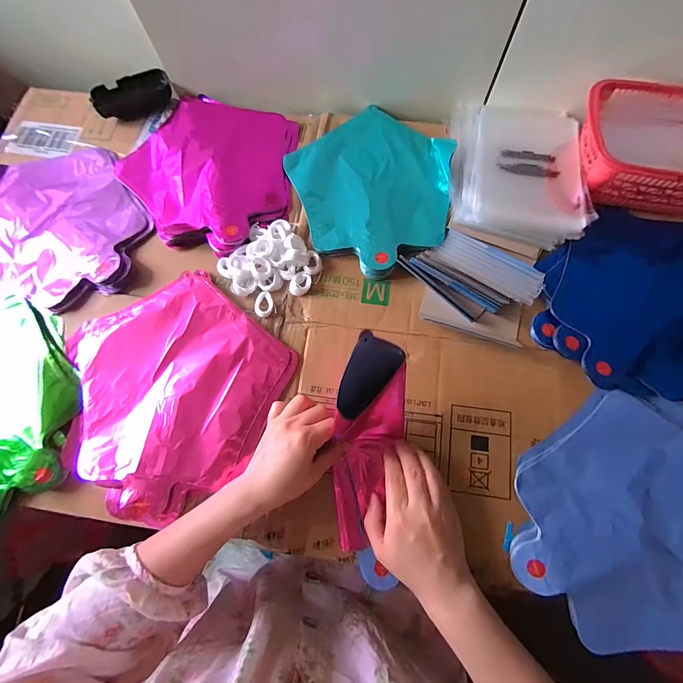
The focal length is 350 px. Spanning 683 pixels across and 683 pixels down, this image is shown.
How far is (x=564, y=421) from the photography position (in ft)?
1.244

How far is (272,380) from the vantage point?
1.283ft

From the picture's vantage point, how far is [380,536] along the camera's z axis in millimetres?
337

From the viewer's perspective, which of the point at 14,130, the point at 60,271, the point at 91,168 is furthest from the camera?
the point at 14,130

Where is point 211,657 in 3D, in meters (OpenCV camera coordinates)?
(-0.112, 0.273, 0.300)

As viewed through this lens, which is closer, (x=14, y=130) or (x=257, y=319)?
(x=257, y=319)

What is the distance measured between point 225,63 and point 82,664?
0.685 m

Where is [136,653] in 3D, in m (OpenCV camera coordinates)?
(-0.175, 0.267, 0.297)

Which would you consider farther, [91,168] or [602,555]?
[91,168]

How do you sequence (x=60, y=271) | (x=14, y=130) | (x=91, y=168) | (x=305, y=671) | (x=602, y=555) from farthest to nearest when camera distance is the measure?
1. (x=14, y=130)
2. (x=91, y=168)
3. (x=60, y=271)
4. (x=602, y=555)
5. (x=305, y=671)

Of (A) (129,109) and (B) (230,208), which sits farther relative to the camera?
(A) (129,109)

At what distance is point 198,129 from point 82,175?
0.563ft

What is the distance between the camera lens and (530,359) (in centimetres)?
39.8

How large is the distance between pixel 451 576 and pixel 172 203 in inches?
21.00

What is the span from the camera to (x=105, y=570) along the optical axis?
28.3 centimetres

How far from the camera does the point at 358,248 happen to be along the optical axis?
0.424 metres

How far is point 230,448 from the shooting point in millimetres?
370

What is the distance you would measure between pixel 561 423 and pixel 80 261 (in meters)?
0.602

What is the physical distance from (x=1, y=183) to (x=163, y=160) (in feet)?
0.747

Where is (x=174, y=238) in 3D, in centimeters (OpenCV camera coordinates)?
(-21.3, -13.1, 44.3)

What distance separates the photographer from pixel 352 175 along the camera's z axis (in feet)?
1.539

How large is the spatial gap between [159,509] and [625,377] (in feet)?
1.701

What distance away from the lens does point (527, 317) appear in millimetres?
409
